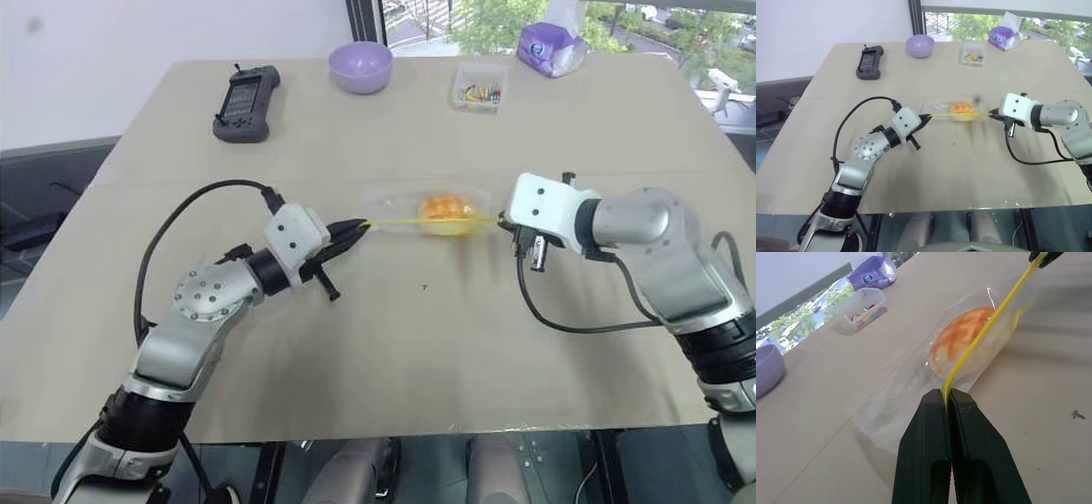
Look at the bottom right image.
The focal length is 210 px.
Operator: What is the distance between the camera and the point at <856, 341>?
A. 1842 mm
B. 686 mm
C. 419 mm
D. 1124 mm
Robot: C.
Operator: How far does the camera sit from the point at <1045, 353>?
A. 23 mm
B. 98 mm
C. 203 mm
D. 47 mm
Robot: C.
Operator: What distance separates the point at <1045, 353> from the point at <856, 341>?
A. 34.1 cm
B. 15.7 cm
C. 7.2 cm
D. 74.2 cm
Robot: A.
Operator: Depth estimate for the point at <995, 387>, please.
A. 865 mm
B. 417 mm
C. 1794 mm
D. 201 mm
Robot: D.
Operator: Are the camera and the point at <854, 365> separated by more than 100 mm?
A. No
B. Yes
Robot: B.
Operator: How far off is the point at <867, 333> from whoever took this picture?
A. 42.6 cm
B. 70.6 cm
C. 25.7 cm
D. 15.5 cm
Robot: A.
